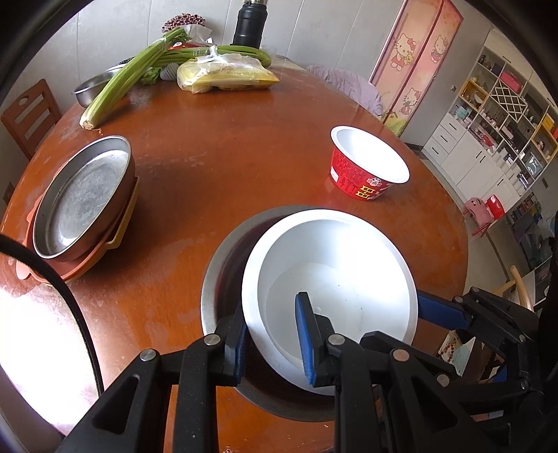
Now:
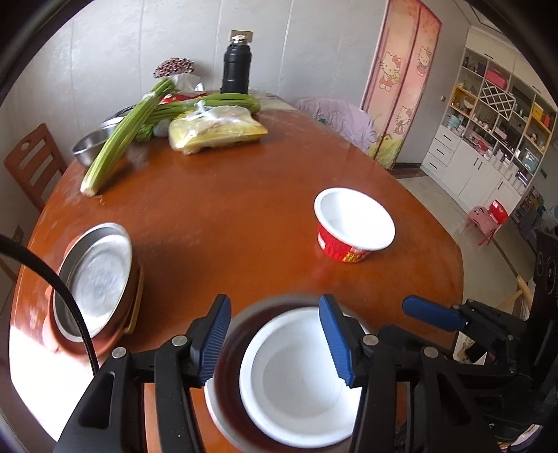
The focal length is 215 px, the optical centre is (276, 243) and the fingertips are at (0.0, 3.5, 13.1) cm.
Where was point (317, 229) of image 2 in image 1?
[329, 164]
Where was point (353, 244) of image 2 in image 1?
[371, 171]
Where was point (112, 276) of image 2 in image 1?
[103, 189]
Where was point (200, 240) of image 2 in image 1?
[204, 162]
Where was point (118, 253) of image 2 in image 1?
[114, 166]
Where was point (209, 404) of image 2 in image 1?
[204, 324]
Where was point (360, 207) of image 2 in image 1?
[376, 147]
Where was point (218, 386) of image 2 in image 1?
[218, 306]
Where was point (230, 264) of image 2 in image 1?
[236, 185]
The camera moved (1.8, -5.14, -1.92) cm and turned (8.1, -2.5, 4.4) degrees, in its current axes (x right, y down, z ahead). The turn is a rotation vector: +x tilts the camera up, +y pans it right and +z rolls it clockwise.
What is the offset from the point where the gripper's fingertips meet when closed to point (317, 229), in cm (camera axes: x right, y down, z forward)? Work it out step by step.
In image 1: (329, 164)
Lens distortion: too large to triangulate
Estimated depth ≈ 30.0 cm
Right of the camera = (x − centre x) × depth ÷ focal length = (317 − 276) × 30.0 ÷ 215 = 5.7 cm
Down from the camera = (y − centre y) × depth ÷ focal length = (229 − 243) × 30.0 ÷ 215 = -2.0 cm
From the fingertips = (right, down, depth) − fingertips = (5.7, -2.0, 30.0) − (0.0, 3.5, 13.1) = (5.7, -5.5, 16.9) cm
Would closing now pinch that exact spot? no
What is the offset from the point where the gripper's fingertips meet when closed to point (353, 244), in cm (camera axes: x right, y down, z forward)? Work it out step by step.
In image 1: (371, 171)
Lens distortion: too large to triangulate
Estimated depth ≈ 21.7 cm
Right of the camera ≈ 8.1 cm
Down from the camera ≈ 0.0 cm
From the fingertips = (right, down, depth) − fingertips = (8.1, 0.0, 21.7) − (0.0, 3.5, 13.1) = (8.1, -3.5, 8.6) cm
Would closing now pinch that exact spot? no
